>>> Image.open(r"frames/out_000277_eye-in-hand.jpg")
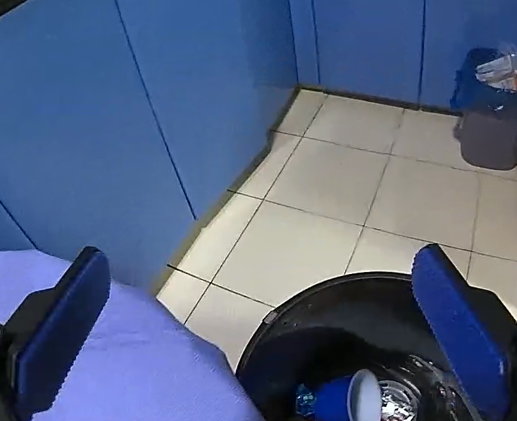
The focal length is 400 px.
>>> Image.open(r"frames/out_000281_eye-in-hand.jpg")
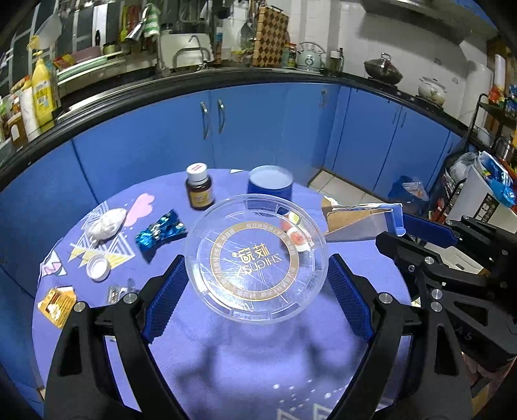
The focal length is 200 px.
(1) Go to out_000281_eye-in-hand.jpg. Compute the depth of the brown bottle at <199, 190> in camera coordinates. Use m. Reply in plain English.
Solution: The camera depth at the brown bottle at <199, 190> is 0.294m.
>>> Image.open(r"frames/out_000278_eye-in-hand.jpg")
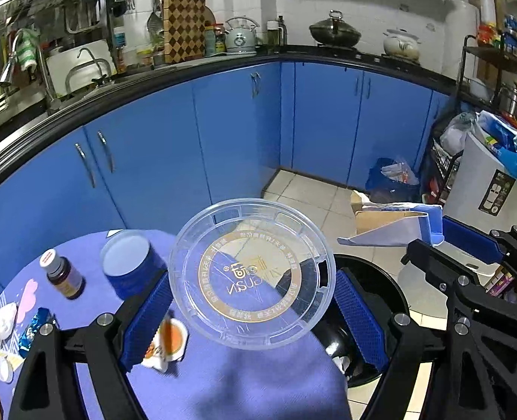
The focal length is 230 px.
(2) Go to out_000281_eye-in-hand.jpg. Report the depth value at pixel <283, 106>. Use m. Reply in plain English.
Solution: From the look of it, pixel <283, 106> is 0.742m from the camera.
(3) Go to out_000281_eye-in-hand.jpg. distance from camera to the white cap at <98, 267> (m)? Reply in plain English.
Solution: From where the picture was taken, the white cap at <98, 267> is about 0.207m away.
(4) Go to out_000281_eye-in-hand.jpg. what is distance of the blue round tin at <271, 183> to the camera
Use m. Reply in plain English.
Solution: From the look of it, the blue round tin at <271, 183> is 0.296m from the camera.
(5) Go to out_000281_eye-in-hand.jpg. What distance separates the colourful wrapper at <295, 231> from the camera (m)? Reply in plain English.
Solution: The distance from the camera to the colourful wrapper at <295, 231> comes out to 0.133m.
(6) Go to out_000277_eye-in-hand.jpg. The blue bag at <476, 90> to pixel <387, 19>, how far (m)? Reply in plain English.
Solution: In the real scene, the blue bag at <476, 90> and pixel <387, 19> are separated by 0.367m, point to point.
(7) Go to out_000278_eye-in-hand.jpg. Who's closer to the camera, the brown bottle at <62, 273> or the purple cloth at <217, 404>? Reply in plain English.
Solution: For the brown bottle at <62, 273> versus the purple cloth at <217, 404>, closer to the camera is the purple cloth.
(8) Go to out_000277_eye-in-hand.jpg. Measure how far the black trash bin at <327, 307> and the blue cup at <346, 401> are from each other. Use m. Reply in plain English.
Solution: The distance separating the black trash bin at <327, 307> and the blue cup at <346, 401> is roughly 0.138m.
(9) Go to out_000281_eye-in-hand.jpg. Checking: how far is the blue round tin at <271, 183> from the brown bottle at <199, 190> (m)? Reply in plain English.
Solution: The Euclidean distance from the blue round tin at <271, 183> to the brown bottle at <199, 190> measures 0.109m.
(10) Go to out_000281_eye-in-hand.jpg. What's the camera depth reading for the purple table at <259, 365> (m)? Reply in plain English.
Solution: The distance from the camera to the purple table at <259, 365> comes out to 0.152m.
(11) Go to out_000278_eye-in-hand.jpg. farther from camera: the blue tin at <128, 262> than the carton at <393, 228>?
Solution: Yes.
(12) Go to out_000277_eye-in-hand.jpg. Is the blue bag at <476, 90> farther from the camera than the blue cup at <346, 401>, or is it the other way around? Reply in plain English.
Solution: In terms of distance to the camera, between the blue bag at <476, 90> and the blue cup at <346, 401> the larger belongs to the blue bag.
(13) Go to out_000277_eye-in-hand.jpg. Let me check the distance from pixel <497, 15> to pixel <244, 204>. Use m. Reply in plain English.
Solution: The Euclidean distance from pixel <497, 15> to pixel <244, 204> measures 0.928m.
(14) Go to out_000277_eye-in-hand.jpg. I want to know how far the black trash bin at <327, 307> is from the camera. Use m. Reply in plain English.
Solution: From the lens, the black trash bin at <327, 307> is about 0.353m away.
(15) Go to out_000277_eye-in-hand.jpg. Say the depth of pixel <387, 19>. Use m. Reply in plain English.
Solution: The distance from the camera to pixel <387, 19> comes out to 1.077m.
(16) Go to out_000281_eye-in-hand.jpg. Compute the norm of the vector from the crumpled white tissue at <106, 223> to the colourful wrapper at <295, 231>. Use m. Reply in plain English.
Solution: The crumpled white tissue at <106, 223> and the colourful wrapper at <295, 231> sit about 0.287m from each other.
